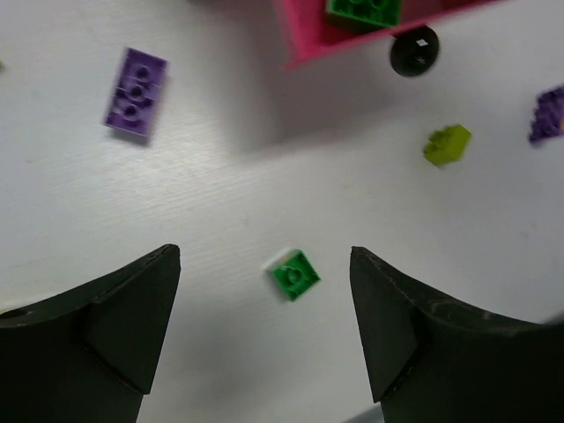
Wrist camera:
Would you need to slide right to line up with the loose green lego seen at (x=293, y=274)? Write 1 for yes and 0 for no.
1
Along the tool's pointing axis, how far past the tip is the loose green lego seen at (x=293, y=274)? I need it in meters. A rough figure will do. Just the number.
0.07
